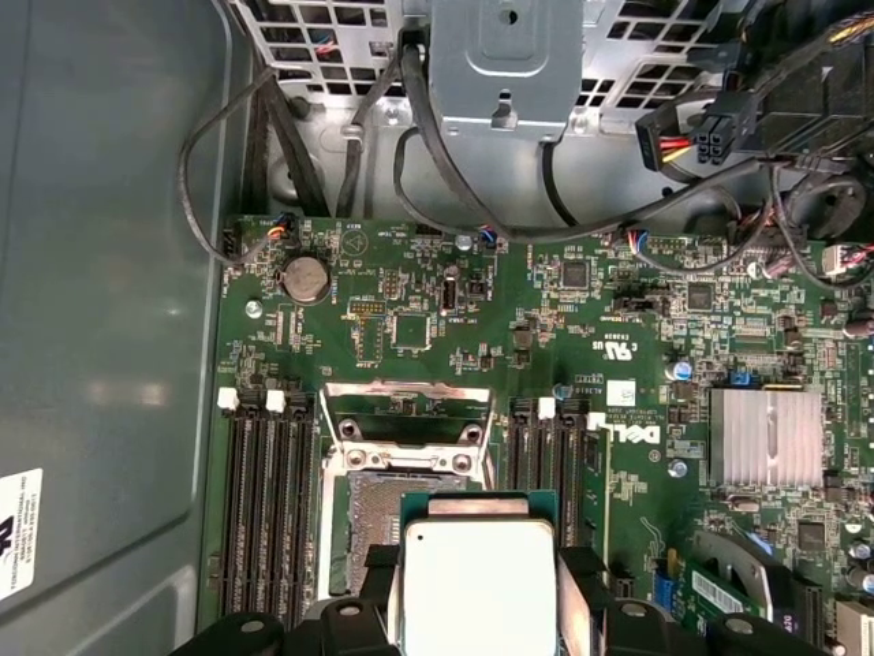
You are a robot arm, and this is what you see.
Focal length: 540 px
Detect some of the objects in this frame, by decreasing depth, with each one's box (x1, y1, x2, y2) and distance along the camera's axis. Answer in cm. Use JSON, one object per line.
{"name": "black cable", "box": [239, 93, 270, 215], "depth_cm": 26.4}
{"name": "black cable", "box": [336, 51, 400, 219], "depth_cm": 26.4}
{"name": "black cable", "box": [262, 79, 329, 217], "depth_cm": 26.0}
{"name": "black cable", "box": [541, 142, 579, 227], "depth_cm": 25.4}
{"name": "green expansion card", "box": [199, 220, 874, 642], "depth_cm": 24.4}
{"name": "black cable", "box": [176, 68, 273, 266], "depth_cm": 24.0}
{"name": "black cable", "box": [770, 175, 874, 291], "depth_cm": 23.9}
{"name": "black memory slot", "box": [505, 399, 533, 491], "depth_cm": 23.8}
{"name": "black memory slot", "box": [554, 414, 582, 547], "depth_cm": 23.8}
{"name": "black memory slot", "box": [530, 420, 554, 489], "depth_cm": 23.7}
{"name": "silver heatsink", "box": [710, 390, 823, 487], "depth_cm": 23.2}
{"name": "black cable", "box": [660, 163, 702, 184], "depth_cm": 23.1}
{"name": "black cable", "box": [513, 159, 766, 243], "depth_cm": 23.0}
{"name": "black cable", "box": [392, 127, 479, 236], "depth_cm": 20.1}
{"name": "black cable", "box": [400, 46, 513, 241], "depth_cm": 17.8}
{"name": "black cable", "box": [747, 10, 874, 101], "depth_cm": 16.6}

